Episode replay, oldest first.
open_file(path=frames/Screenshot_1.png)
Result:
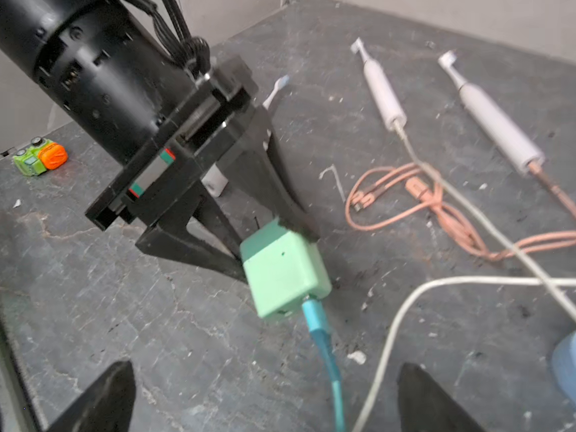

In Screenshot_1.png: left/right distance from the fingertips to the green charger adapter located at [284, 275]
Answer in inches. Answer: right: 0.3in
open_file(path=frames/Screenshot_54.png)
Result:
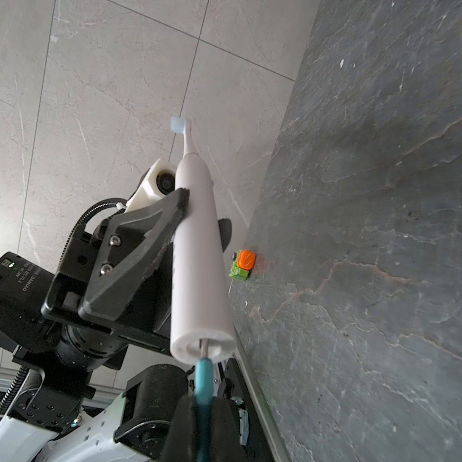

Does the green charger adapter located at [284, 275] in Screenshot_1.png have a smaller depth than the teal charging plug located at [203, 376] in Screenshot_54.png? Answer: no
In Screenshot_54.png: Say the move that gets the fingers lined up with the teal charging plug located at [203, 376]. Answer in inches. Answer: left: 0.0in and up: 0.5in
